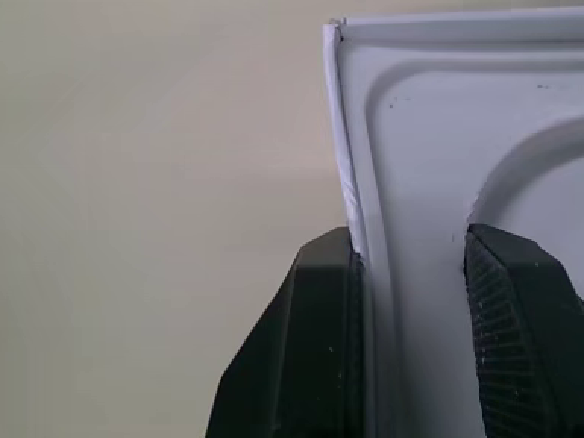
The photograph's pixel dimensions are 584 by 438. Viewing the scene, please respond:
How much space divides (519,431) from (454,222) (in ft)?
0.139

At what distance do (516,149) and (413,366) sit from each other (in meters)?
0.044

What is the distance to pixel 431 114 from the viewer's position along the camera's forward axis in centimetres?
10.7

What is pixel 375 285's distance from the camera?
93mm

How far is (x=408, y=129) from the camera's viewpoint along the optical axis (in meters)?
0.106

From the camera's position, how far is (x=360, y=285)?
78 mm

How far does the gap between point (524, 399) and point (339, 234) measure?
3.5 cm

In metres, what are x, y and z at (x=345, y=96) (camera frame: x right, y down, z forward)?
(0.010, -0.022, 0.108)

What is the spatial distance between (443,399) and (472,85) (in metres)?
0.057

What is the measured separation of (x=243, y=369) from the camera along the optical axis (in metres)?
0.068

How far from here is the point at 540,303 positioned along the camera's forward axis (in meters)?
0.068

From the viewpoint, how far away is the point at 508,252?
77 mm

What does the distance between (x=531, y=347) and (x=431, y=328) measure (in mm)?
30

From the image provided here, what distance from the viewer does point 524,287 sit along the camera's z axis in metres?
0.070

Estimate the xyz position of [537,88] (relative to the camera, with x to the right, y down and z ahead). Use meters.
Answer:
(0.046, -0.025, 0.108)

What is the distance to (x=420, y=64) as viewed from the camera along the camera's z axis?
0.110 m

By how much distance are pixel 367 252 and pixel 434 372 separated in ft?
0.069

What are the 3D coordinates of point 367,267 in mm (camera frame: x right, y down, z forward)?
(12, 8, 94)
